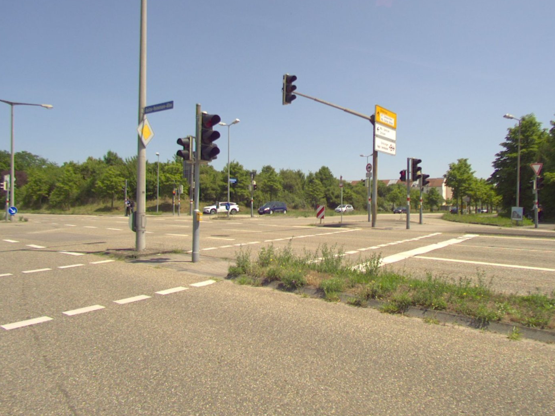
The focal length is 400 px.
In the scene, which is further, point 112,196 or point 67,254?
point 112,196

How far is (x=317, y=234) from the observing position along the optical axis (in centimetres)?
1749

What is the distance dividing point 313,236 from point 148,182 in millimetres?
52133

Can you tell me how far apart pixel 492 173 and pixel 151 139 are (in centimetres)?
4062

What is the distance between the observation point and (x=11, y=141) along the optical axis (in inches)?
1190

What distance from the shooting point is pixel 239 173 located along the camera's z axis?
207 feet

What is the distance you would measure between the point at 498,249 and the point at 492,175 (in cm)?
3450

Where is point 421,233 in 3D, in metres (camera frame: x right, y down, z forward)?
(6.43, 1.09, 17.86)

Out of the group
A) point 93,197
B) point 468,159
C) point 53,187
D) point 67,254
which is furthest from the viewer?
point 53,187

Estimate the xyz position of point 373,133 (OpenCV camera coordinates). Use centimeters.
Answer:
(513, -387, 2126)

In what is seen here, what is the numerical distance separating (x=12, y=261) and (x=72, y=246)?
10.8 feet

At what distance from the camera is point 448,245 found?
42.9ft

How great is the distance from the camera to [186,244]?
1396 centimetres

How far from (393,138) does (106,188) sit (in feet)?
157

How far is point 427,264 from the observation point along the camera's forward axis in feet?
30.2

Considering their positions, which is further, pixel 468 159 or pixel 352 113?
pixel 468 159

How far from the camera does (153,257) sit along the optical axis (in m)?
10.9

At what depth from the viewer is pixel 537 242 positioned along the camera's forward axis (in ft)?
44.3

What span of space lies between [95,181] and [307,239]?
5720cm

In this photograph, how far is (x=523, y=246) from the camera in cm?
1284

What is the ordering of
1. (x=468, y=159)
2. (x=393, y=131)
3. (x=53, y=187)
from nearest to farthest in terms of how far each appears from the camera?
(x=393, y=131) → (x=468, y=159) → (x=53, y=187)

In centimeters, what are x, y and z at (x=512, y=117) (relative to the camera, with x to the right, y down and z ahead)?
(1594, -600, 2685)

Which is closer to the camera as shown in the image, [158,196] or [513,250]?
[513,250]
